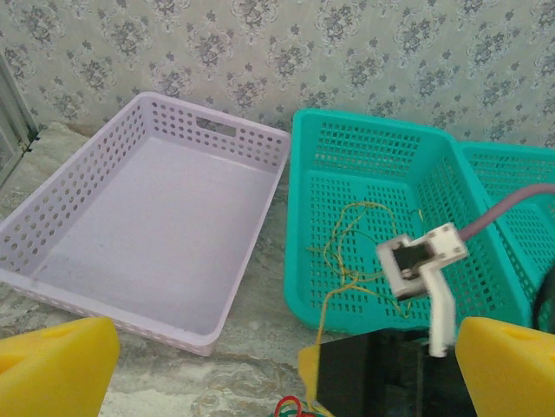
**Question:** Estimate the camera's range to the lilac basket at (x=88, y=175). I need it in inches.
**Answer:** Around 18 in

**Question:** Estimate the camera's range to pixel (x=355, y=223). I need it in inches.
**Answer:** Around 21 in

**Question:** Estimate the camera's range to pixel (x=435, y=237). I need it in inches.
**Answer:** Around 8 in

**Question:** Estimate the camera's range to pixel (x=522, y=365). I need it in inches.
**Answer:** Around 3 in

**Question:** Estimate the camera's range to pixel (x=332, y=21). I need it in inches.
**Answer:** Around 18 in

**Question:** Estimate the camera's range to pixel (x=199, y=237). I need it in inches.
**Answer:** Around 19 in

